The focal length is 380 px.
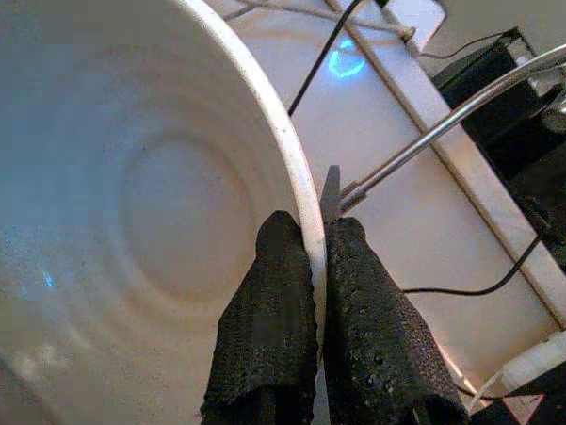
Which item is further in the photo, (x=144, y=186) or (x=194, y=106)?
(x=144, y=186)

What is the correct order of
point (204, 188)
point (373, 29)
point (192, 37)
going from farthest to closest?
point (373, 29)
point (204, 188)
point (192, 37)

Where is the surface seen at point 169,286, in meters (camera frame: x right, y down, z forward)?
(-0.048, 0.031, 0.158)

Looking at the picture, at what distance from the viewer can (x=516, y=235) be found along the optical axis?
1.672 feet

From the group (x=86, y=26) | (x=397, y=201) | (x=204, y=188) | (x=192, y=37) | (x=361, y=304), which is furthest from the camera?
(x=397, y=201)

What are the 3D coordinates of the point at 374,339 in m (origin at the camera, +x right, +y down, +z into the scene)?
(0.015, 0.021, 0.061)

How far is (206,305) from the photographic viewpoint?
0.151 meters

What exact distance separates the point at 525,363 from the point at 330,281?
560mm

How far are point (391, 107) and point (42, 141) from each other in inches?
17.91

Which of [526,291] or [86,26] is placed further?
[526,291]

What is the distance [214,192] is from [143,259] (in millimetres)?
48

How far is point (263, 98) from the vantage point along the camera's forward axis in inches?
2.98

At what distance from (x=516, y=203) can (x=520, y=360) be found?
213 mm

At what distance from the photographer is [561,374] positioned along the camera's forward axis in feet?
1.471

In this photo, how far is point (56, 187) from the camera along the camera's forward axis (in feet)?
0.497

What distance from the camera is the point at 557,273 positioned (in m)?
0.532

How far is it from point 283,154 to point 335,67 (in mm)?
465

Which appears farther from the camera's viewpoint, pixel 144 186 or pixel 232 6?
pixel 232 6

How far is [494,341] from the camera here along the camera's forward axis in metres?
0.585

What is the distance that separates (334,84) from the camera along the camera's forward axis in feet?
1.655

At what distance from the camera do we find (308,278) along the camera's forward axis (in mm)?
72

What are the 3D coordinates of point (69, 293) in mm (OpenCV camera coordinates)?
(-91, 34, 160)

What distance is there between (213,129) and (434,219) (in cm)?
48.7
